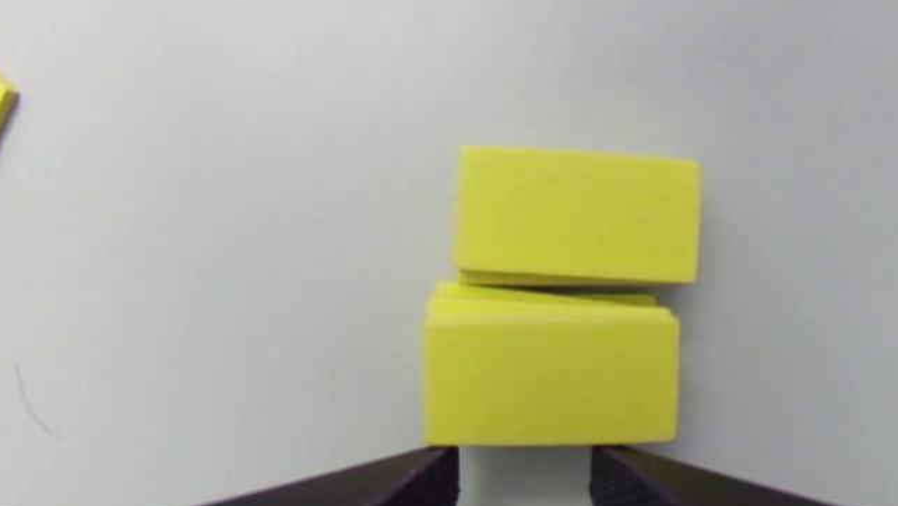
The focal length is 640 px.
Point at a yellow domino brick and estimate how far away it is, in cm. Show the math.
Location: (569, 218)
Endpoints: (457, 213), (697, 225)
Span in pixels = √((697 - 457)² + (225 - 213)²) = 240 px
Actual span ≈ 4.1 cm
Depth = focal length × actual span / span in pixels = 640 × 4.1 / 240 = 10.9 cm
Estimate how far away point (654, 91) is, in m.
0.120
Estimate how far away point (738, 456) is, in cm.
12.5
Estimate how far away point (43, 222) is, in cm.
12.5
